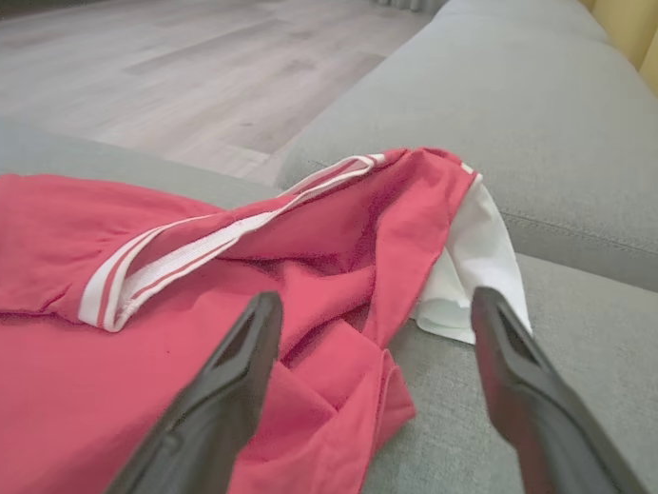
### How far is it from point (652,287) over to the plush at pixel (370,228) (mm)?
Plush not found

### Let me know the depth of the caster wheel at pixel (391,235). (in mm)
Not in this picture

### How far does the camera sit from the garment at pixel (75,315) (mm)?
Approximately 230 mm

